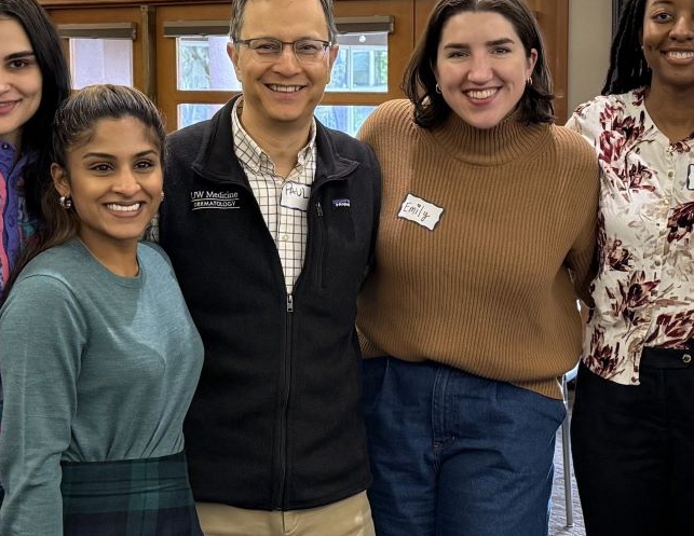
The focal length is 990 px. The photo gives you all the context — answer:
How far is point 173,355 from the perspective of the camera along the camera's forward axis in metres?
1.58

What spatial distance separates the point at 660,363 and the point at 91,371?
1047 mm

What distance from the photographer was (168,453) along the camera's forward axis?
5.25ft

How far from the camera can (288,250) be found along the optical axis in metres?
1.80

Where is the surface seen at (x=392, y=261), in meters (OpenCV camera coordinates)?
(0.09, -0.01, 1.96)

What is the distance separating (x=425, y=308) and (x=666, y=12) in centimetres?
75

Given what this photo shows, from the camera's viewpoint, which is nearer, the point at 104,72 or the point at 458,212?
the point at 458,212

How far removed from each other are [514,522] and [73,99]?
3.74ft

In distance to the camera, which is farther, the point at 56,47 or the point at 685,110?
the point at 685,110

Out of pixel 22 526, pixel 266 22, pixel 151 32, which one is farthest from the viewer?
pixel 151 32

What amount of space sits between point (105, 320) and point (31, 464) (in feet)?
0.75

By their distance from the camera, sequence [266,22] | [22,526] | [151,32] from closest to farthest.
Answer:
[22,526], [266,22], [151,32]

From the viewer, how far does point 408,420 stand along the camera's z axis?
6.49 feet

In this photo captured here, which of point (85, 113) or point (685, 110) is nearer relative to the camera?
point (85, 113)

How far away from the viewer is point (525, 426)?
6.44 ft

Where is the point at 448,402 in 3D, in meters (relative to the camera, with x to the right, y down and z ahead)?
(0.20, 0.27, 1.95)

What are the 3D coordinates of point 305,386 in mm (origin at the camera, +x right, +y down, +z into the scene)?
(-73, 213, 1789)

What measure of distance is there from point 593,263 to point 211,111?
214 inches

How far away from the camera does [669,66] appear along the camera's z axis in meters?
1.93

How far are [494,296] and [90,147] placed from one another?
813mm

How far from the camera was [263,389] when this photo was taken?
1764mm

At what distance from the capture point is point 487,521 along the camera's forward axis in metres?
1.93

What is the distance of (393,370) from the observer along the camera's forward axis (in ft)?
6.60
